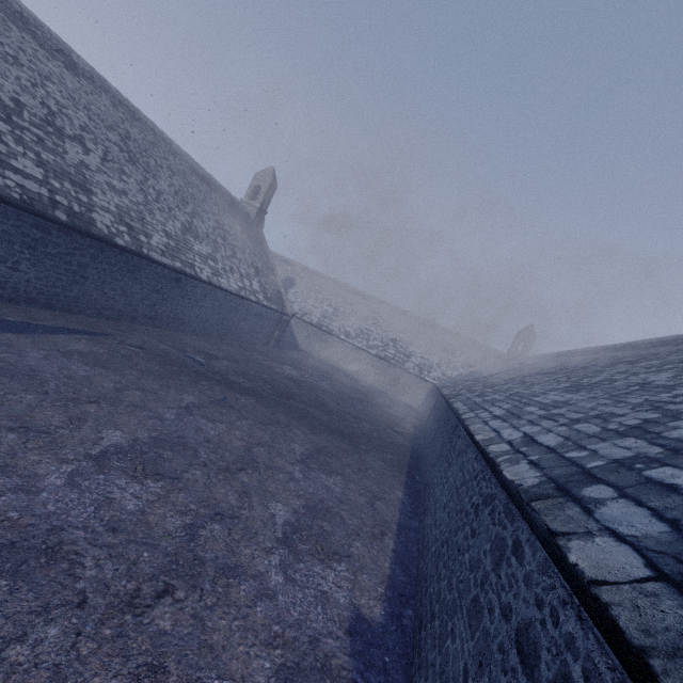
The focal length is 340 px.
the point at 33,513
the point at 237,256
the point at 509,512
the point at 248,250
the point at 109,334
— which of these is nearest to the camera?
the point at 509,512

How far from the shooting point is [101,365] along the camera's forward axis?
29.4 feet

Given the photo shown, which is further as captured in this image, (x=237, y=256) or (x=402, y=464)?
(x=237, y=256)

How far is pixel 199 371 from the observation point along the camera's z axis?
1227 cm

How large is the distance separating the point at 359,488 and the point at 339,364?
26146 millimetres

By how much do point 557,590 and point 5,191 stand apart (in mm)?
13434

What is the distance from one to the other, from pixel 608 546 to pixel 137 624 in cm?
424

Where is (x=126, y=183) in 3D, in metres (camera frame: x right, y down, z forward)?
(-8.73, -6.44, 13.87)

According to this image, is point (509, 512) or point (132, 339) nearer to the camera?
point (509, 512)

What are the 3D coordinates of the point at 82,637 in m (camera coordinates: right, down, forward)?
(-2.36, 2.70, 3.12)

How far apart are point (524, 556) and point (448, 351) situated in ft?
114

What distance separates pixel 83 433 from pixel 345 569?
5.04 metres

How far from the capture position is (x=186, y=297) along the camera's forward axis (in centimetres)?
1650

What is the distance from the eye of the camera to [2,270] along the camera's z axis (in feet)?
31.6

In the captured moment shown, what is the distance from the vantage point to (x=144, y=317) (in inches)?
583

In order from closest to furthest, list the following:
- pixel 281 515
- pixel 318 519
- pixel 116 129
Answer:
pixel 281 515, pixel 318 519, pixel 116 129

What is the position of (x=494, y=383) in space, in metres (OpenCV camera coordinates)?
(6.78, 1.87, 15.12)

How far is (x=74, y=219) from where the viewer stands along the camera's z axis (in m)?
10.7

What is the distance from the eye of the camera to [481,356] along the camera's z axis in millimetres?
36500

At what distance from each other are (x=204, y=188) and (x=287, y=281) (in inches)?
784

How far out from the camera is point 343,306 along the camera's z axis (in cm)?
3912

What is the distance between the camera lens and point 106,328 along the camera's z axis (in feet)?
39.9

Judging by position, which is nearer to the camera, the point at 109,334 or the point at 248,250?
the point at 109,334
